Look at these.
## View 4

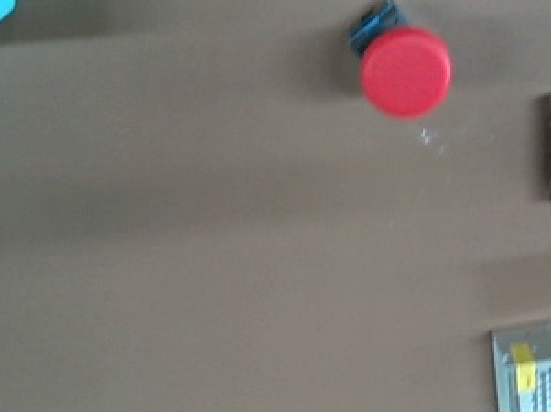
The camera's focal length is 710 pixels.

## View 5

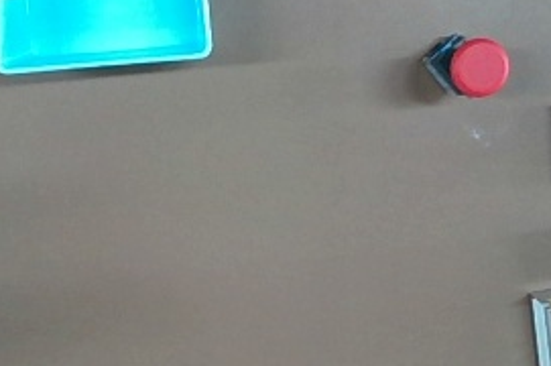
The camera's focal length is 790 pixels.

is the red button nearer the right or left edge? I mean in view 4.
right

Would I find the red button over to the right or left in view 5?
right

